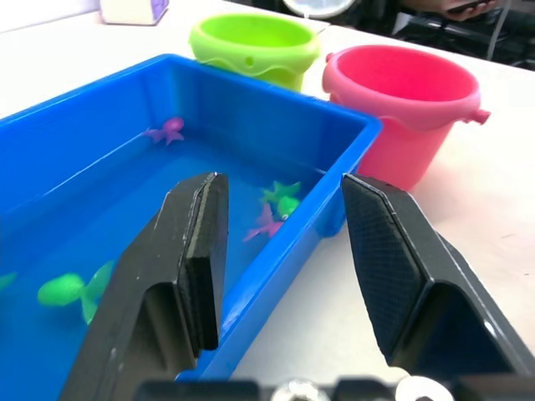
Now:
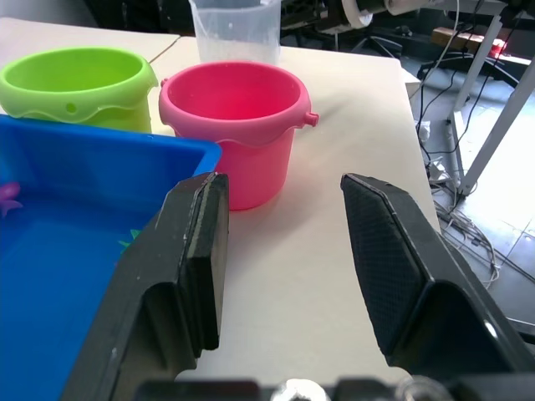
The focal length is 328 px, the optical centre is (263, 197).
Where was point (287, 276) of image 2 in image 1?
hidden
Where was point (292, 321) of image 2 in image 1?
hidden
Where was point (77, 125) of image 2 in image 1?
[249, 78]
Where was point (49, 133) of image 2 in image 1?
[224, 80]
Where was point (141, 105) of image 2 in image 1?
[303, 73]
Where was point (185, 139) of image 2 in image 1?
[347, 109]
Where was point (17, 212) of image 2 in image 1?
[176, 144]
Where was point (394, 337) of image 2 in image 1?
on the gripper
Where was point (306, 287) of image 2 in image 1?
hidden
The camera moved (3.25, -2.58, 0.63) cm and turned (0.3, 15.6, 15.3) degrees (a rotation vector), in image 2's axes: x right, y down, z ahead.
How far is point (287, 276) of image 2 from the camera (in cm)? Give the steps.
Match in image 1: hidden, so can't triangulate
Depth ≈ 23.2 cm
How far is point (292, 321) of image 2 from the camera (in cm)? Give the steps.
Match in image 1: hidden, so can't triangulate
Depth ≈ 20.6 cm
